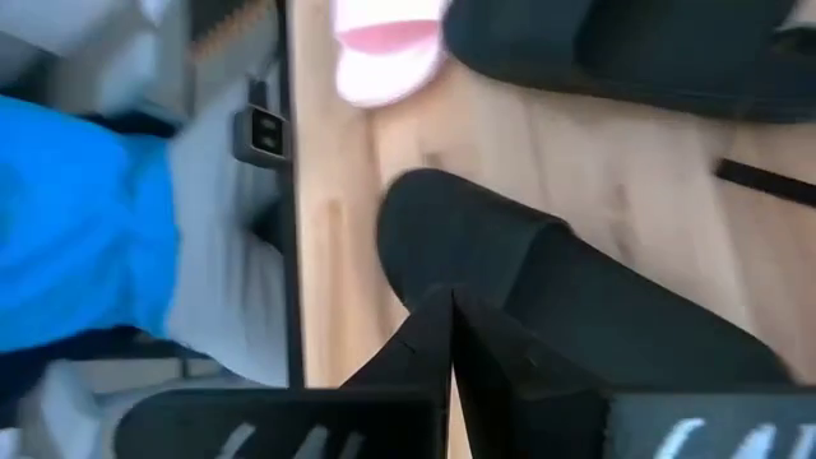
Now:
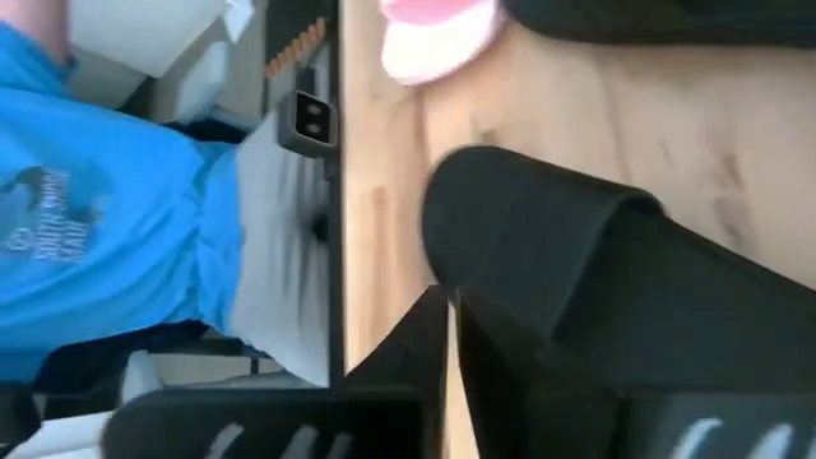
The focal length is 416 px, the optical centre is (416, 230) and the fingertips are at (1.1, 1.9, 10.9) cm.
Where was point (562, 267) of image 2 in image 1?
[501, 278]
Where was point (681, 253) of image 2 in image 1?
[594, 270]
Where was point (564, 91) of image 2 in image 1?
[497, 124]
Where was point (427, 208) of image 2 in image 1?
[382, 224]
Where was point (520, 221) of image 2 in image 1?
[466, 240]
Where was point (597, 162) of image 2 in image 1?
[523, 188]
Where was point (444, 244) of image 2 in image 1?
[399, 257]
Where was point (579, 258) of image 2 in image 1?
[514, 272]
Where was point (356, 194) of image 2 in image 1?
[310, 205]
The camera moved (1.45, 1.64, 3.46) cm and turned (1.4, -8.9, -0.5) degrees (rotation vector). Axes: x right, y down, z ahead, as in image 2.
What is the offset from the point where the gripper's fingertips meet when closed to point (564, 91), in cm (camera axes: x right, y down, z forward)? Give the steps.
In image 1: (497, 124)
Lens distortion: small
With the camera's turn undone = (497, 124) rotated by (-1.4, 8.9, 0.5) degrees = (567, 131)
Parallax in y = 131 − 91 = 40 px
Pixels from centre = 131 − 230 = -99 px
Depth = (focal length × move down − pixels from centre × move ahead) / parallax = (416 × 1.64 − (-99) × 3.46) / 40 = (682.24 − (-342.54)) / 40 = 1024.78 / 40 = 25.6 cm
Right of the camera = (x − centre x) × depth / focal length = (564 − 416) × 25.6 / 416 = 9.1 cm
Down from the camera = (y − centre y) × depth / focal length = (91 − 230) × 25.6 / 416 = -8.6 cm
From the fingertips = (right, down, depth) − fingertips = (9.1, -8.6, 25.6) − (1.1, 1.9, 10.9) = (8.0, -10.5, 14.7) cm
Would the fingertips close on that exact spot? no
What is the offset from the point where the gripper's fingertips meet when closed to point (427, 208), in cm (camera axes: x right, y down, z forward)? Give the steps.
In image 1: (382, 224)
Lens distortion: small
With the camera's turn undone = (382, 224) rotated by (-1.4, 8.9, 0.5) degrees = (447, 234)
Parallax in y = 234 − 208 = 26 px
Pixels from centre = 234 − 230 = 4 px
Depth = (focal length × move down − pixels from centre × move ahead) / parallax = (416 × 1.64 − 4 × 3.46) / 26 = (682.24 − 13.84) / 26 = 668.4 / 26 = 25.7 cm
Right of the camera = (x − centre x) × depth / focal length = (427 − 416) × 25.7 / 416 = 0.7 cm
Down from the camera = (y − centre y) × depth / focal length = (208 − 230) × 25.7 / 416 = -1.4 cm
From the fingertips = (right, down, depth) − fingertips = (0.7, -1.4, 25.7) − (1.1, 1.9, 10.9) = (-0.4, -3.3, 14.8) cm
Would the fingertips close on that exact spot? no
